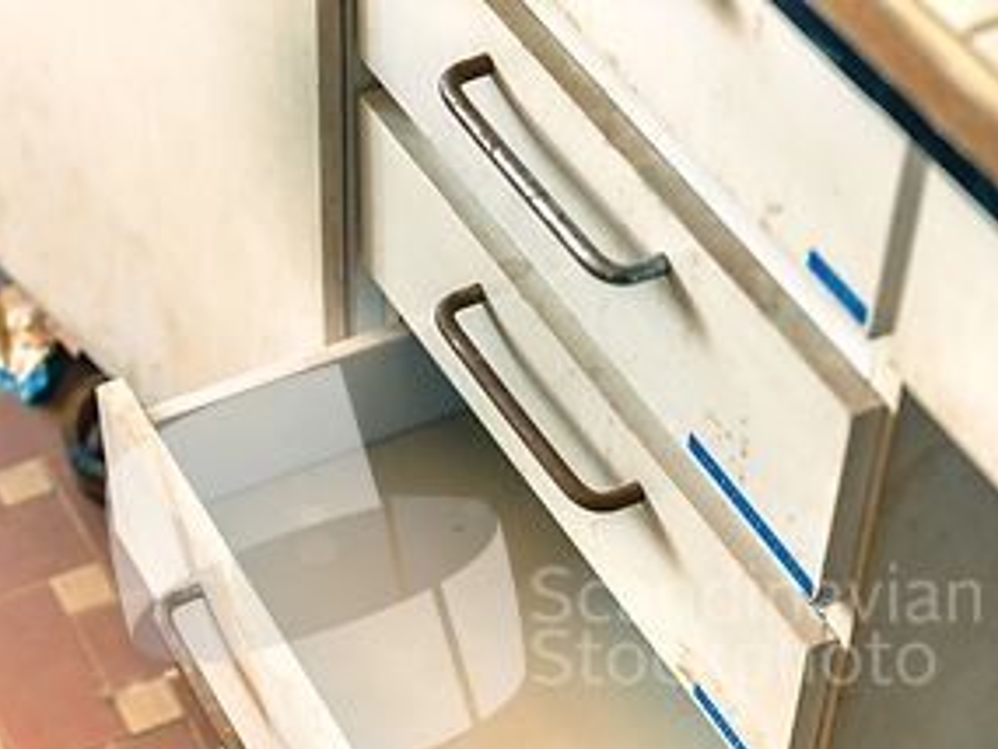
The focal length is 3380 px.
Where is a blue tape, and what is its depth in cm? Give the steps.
Position in the image: (751, 516)
Edges: (691, 435), (814, 593)
Span in the image = √((814 - 691)² + (593 - 435)²) = 200 px
Actual span ≈ 8.9 cm
Depth = focal length · actual span / span in the image = 3380 · 8.9 / 200 = 150.4 cm
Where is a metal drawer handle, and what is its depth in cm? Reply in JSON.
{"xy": [222, 719], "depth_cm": 174.3}
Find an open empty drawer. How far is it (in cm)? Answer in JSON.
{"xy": [432, 691], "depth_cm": 174.5}
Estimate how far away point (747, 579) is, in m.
1.511
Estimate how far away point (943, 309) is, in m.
1.323
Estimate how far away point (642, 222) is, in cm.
147.3
